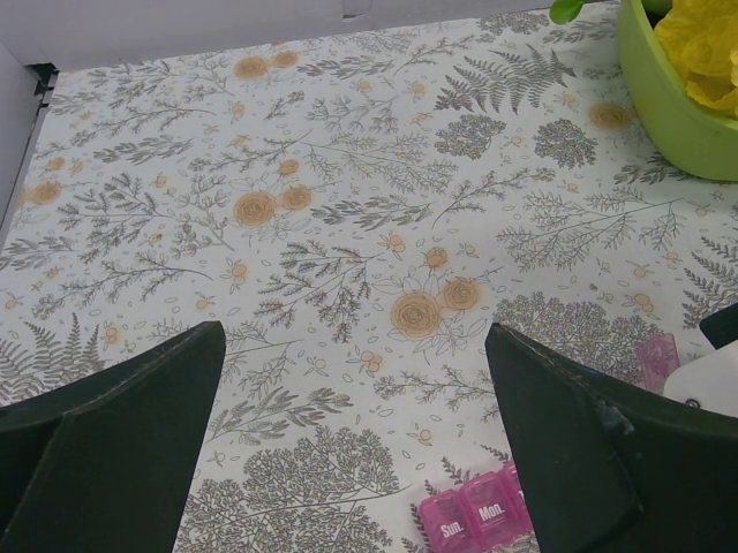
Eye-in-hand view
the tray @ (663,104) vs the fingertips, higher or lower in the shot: higher
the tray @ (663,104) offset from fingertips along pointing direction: 11 inches
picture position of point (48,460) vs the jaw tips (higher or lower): lower
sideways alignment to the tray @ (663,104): right 10 inches
